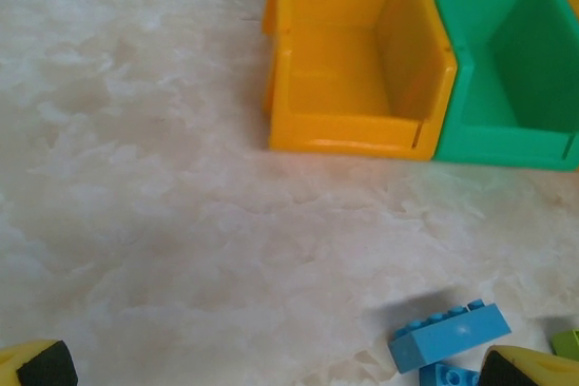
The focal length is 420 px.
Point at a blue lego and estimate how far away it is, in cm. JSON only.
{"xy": [439, 338], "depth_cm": 23.4}
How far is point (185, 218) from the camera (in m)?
0.273
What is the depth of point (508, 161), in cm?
31.5
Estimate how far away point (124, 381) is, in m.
0.220
